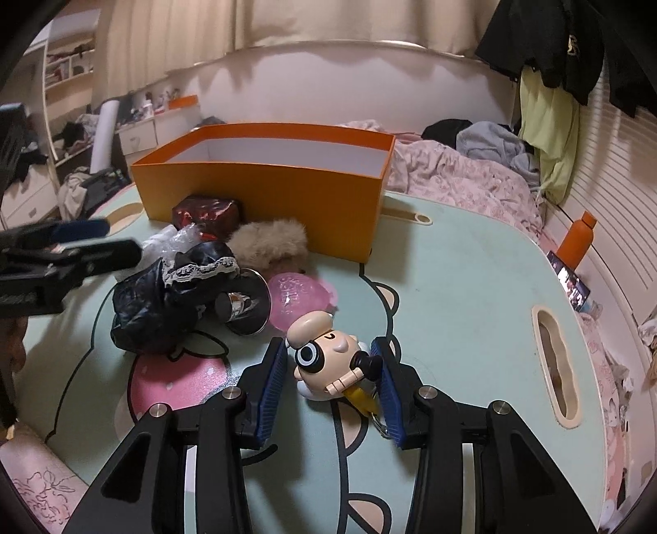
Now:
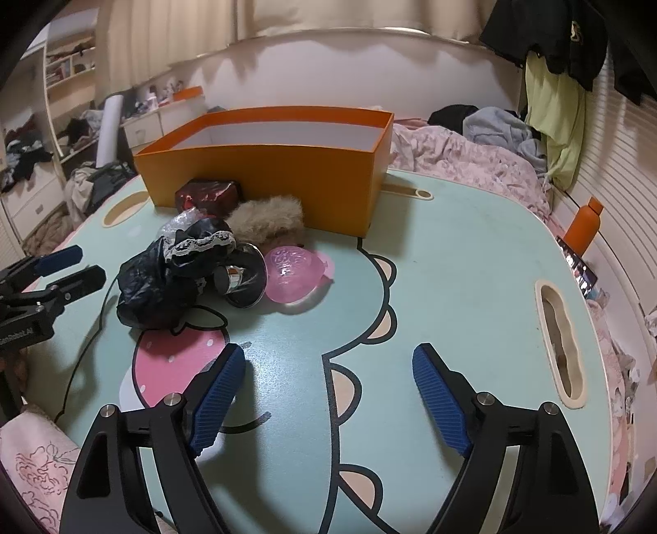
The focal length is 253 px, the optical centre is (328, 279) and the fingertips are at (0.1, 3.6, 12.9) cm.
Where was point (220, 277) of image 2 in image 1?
[221, 304]
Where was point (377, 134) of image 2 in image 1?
[383, 158]
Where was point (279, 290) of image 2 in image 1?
[283, 318]
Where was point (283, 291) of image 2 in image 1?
[287, 320]
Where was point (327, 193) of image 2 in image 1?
[330, 218]
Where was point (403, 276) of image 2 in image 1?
[406, 305]
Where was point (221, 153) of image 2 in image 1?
[222, 170]
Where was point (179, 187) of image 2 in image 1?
[176, 203]
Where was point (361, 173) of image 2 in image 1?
[368, 199]
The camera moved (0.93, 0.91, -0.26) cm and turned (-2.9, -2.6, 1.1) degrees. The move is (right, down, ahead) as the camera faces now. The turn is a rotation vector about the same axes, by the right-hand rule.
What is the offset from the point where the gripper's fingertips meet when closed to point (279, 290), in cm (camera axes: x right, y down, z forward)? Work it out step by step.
Match in image 1: (283, 318)
Lens distortion: small
With the camera's turn undone = (283, 318) rotated by (2.9, 2.6, -1.1) degrees = (296, 305)
Disparity in x = 296 - 279 = 17 px
Pixels from centre = 296 - 328 = -32 px
Depth = (focal length · move right - pixels from centre · move ahead) / disparity = (253 · 0.93 - (-32) · (-0.26)) / 17 = (235.29 - 8.32) / 17 = 226.97 / 17 = 13.4 cm
Right of the camera = (x - centre x) · depth / focal length = (279 - 328) · 13.4 / 253 = -2.6 cm
Down from the camera = (y - centre y) · depth / focal length = (290 - 279) · 13.4 / 253 = 0.6 cm
From the fingertips = (right, down, depth) - fingertips = (-2.6, 0.6, 13.4) - (0.1, 3.6, 12.9) = (-2.7, -3.0, 0.5) cm
Would closing now pinch that exact spot? no
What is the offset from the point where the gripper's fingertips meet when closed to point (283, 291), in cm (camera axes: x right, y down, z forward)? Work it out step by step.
Match in image 1: (287, 320)
Lens distortion: small
With the camera's turn undone = (287, 320) rotated by (2.9, 2.6, -1.1) degrees = (300, 307)
Disparity in x = 300 - 283 = 17 px
Pixels from centre = 300 - 328 = -28 px
Depth = (focal length · move right - pixels from centre · move ahead) / disparity = (253 · 0.93 - (-28) · (-0.26)) / 17 = (235.29 - 7.28) / 17 = 228.01 / 17 = 13.4 cm
Right of the camera = (x - centre x) · depth / focal length = (283 - 328) · 13.4 / 253 = -2.4 cm
Down from the camera = (y - centre y) · depth / focal length = (291 - 279) · 13.4 / 253 = 0.6 cm
From the fingertips = (right, down, depth) - fingertips = (-2.4, 0.6, 13.4) - (0.1, 3.6, 12.9) = (-2.5, -3.0, 0.5) cm
Would closing now pinch that exact spot? no
